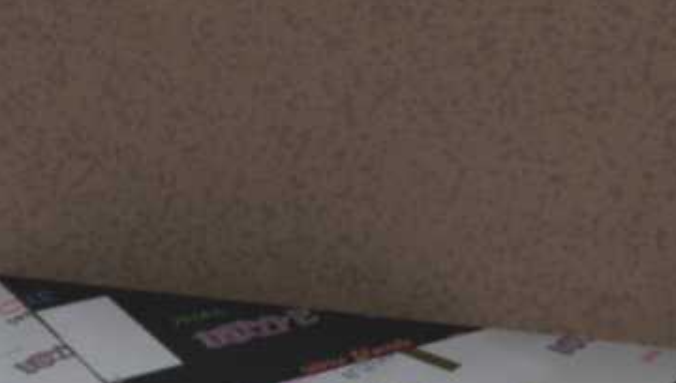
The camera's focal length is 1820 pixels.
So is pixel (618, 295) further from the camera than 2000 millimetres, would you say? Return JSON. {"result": false}
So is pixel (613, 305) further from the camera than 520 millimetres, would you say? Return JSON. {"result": true}
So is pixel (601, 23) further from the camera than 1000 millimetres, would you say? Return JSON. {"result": false}
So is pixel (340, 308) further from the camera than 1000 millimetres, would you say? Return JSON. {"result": false}
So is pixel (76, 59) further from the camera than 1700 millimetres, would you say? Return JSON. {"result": false}
